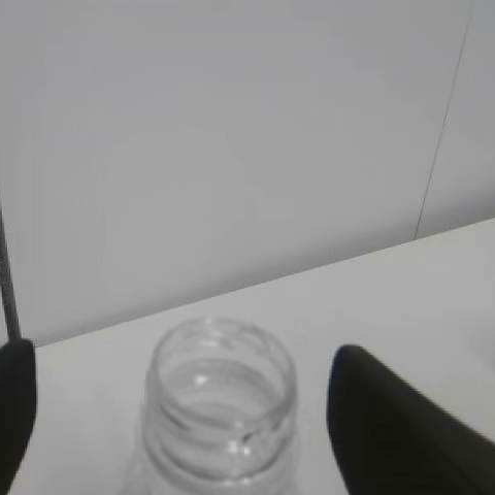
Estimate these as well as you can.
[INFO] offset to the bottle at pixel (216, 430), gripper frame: 1.9 centimeters to the right, then 14.2 centimeters down, then 13.4 centimeters forward
